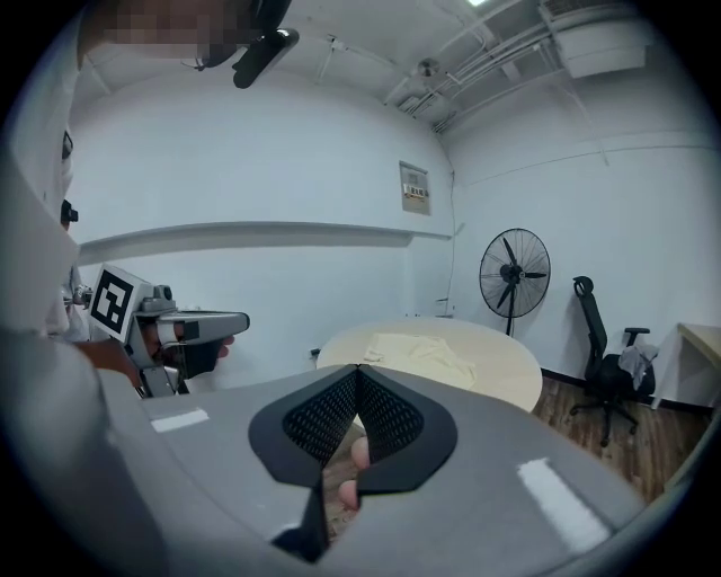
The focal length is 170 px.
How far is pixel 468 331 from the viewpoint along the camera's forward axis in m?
0.876

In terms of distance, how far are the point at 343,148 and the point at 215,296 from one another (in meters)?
1.565

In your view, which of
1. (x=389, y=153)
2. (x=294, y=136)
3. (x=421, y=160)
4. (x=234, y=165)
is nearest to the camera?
(x=234, y=165)

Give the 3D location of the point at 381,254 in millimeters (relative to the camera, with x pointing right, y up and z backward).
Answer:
(186, 278, -1657)

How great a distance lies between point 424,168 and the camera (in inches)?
65.78

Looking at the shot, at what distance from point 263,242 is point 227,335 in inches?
47.88

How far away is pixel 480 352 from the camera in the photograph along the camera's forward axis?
643 mm

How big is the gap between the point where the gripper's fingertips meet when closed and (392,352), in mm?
698

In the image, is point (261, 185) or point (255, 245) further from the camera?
point (255, 245)

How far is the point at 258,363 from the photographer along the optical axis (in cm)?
118.9

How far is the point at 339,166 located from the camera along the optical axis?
1.246 meters

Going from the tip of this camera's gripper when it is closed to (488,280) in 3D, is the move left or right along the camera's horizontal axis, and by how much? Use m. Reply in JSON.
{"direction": "right", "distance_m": 1.060}

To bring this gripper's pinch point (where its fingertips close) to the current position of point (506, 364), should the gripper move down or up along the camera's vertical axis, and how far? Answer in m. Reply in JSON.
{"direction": "down", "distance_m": 0.269}

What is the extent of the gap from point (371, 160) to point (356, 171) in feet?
0.709

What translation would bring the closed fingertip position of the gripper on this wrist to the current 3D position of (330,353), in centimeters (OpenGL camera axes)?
(-14.0, -27.5, -64.5)

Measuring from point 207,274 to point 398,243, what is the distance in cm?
170.7

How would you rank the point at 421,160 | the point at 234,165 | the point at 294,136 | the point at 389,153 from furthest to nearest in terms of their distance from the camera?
the point at 421,160
the point at 389,153
the point at 294,136
the point at 234,165

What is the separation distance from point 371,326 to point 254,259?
0.975 m

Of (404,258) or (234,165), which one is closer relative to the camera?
(234,165)

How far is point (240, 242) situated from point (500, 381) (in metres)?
1.634

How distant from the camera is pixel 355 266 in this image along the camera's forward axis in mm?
1536

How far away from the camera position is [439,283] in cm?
193.5

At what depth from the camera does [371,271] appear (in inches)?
63.66

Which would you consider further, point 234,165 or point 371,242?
point 371,242

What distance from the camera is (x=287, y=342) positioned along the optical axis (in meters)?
1.298

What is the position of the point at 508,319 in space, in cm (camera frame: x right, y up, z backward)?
(135.7, -34.4, -128.6)

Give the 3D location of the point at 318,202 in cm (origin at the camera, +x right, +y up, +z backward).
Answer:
(-33.2, 60.4, -120.0)
